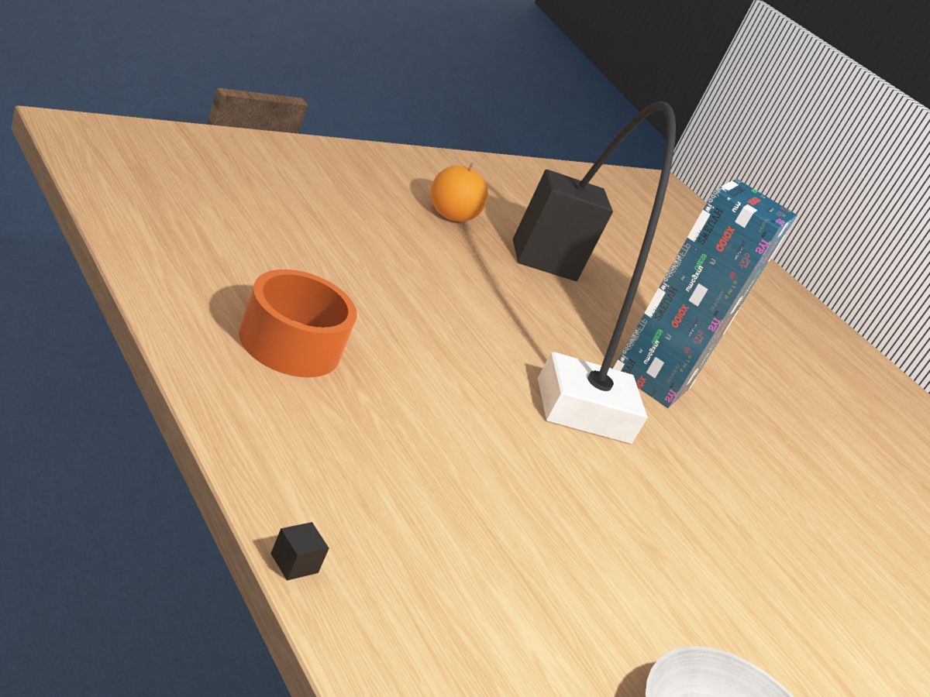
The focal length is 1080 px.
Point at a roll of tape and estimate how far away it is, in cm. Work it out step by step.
Location: (291, 338)
Opposite edges: (247, 307), (347, 340)
Apparent size = √((347 − 247)² + (340 − 307)²) = 105 px
True size ≈ 8.9 cm
Depth = focal length × true size ÷ apparent size = 1080 × 8.9 ÷ 105 = 91.5 cm
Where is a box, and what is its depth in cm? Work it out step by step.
Location: (704, 290)
Opposite edges: (668, 271), (735, 313)
Apparent size = √((735 − 668)² + (313 − 271)²) = 79 px
True size ≈ 7.8 cm
Depth = focal length × true size ÷ apparent size = 1080 × 7.8 ÷ 79 = 106.6 cm
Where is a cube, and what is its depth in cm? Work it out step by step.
Location: (299, 551)
Opposite edges: (285, 527), (313, 573)
Apparent size = √((313 − 285)² + (573 − 527)²) = 54 px
True size ≈ 3.8 cm
Depth = focal length × true size ÷ apparent size = 1080 × 3.8 ÷ 54 = 76.0 cm
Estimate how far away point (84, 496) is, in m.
1.88
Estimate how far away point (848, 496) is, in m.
1.11
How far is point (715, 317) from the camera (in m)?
1.06
